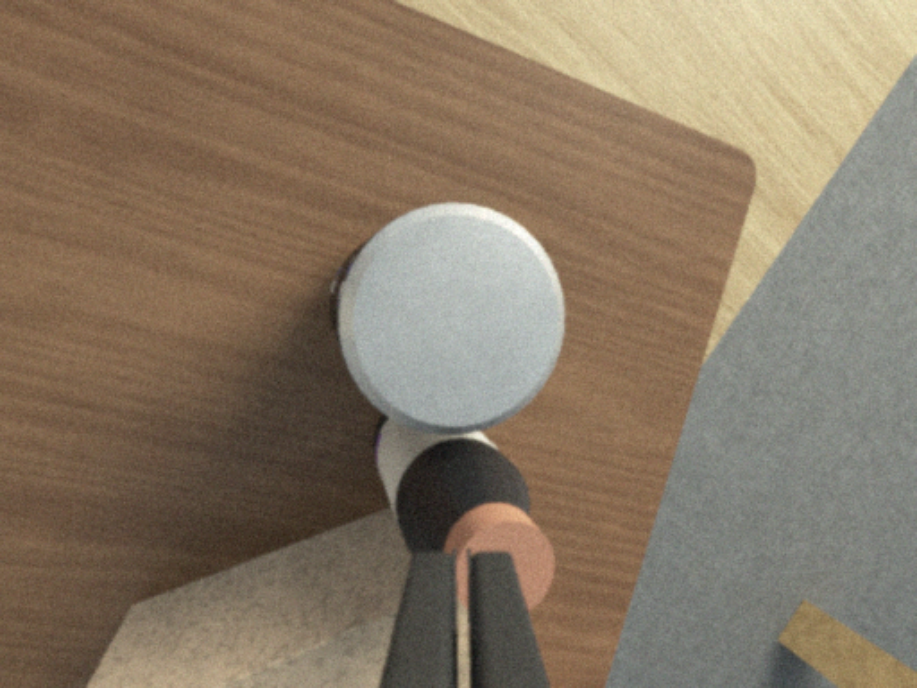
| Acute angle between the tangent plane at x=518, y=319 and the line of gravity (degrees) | 90 |
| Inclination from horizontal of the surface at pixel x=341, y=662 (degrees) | 0 |
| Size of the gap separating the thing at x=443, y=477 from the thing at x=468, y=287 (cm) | 0.8 |
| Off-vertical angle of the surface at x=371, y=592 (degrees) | 0 |
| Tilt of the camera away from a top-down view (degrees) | 16 |
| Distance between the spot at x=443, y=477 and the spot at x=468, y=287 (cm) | 6.3 |
